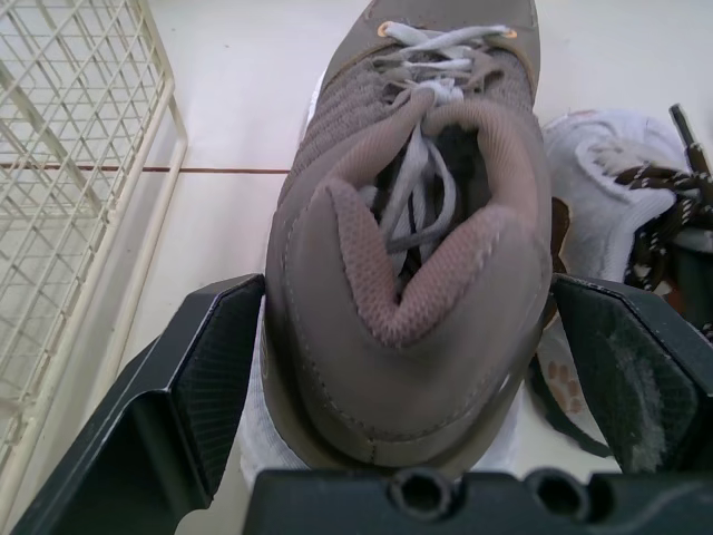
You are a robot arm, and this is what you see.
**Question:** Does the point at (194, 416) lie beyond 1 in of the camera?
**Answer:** Yes

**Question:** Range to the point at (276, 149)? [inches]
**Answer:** About 8.9 in

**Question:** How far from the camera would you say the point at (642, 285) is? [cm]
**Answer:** About 13.5 cm

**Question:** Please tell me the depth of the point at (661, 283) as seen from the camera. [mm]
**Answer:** About 136 mm

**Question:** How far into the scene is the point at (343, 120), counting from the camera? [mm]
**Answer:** About 108 mm

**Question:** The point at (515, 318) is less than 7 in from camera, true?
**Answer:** Yes

